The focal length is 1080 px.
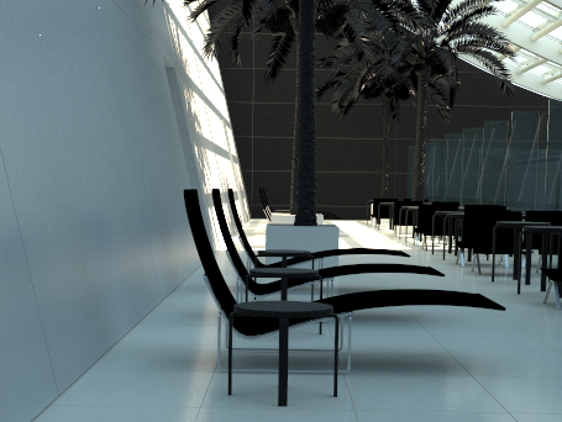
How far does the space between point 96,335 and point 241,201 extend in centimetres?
2764

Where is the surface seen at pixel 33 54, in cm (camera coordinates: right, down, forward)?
(-164, -103, 730)

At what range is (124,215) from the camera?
9.66 meters

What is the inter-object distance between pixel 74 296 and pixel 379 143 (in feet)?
110

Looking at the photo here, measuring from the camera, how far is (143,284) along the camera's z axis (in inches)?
391

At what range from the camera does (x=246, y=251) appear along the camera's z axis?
1194 centimetres

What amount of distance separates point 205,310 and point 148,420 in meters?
4.85

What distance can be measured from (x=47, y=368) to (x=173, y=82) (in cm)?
1363

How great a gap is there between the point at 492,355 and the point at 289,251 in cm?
393

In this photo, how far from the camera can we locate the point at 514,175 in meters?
20.3

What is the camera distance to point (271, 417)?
544cm

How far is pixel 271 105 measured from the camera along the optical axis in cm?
3982

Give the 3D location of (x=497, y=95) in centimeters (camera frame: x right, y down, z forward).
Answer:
(787, -415, 3980)

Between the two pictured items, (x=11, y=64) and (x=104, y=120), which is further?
(x=104, y=120)

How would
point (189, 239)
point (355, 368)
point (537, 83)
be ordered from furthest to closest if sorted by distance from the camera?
1. point (537, 83)
2. point (189, 239)
3. point (355, 368)

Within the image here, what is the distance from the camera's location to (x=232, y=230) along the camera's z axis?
2633 cm

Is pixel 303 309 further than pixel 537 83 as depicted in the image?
No

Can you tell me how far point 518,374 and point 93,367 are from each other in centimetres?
274

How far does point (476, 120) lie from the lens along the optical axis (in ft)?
131

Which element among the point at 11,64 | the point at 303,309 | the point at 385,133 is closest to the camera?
the point at 303,309

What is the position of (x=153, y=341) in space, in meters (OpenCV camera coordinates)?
(-0.96, 0.99, 8.09)

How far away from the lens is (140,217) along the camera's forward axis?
10.7m

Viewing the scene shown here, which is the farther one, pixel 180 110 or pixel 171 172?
pixel 180 110
